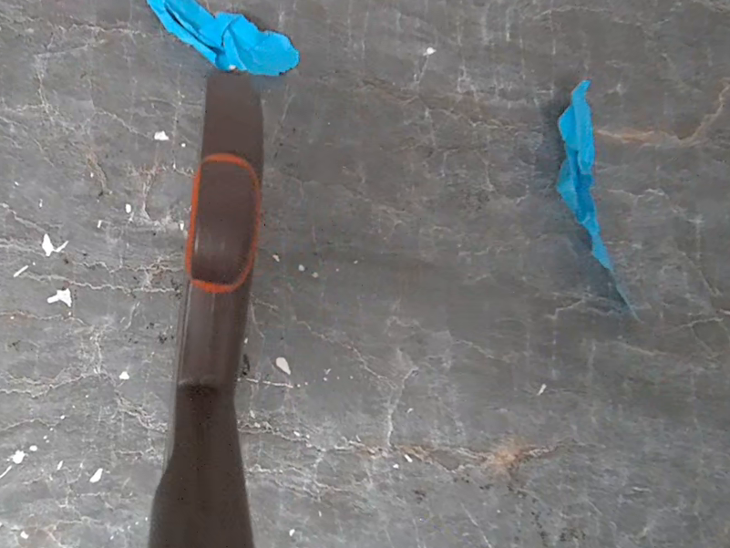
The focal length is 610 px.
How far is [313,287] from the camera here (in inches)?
12.19

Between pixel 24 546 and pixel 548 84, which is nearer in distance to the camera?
pixel 24 546

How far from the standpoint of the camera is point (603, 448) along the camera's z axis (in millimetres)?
345

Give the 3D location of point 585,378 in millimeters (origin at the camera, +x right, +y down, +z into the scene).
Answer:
(108, 53, 350)

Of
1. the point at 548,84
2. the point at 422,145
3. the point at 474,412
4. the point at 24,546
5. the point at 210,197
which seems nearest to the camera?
the point at 210,197

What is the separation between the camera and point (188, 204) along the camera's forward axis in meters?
0.297

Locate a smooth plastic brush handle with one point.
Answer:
[206, 481]

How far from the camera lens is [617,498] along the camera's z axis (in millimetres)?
342

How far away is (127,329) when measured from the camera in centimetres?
27.3

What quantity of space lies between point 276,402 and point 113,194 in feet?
0.408

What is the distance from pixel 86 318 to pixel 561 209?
25.4cm

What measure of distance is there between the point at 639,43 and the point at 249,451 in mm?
305

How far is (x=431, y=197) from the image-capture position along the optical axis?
342mm

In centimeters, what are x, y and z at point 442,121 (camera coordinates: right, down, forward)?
(3.5, -7.3, 35.3)

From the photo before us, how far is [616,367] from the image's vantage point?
357mm

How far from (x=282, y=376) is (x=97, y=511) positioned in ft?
0.349

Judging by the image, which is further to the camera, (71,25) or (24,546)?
(71,25)

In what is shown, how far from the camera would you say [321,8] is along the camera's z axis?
34.4cm
